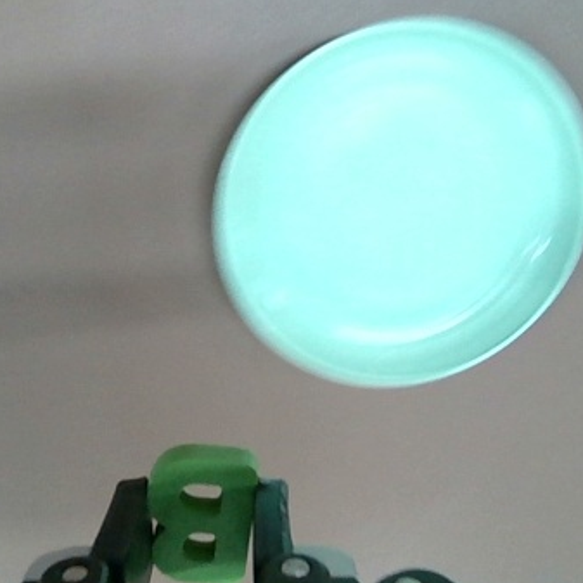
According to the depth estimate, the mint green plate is 0.372 m from the camera.
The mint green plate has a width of 0.207 m.
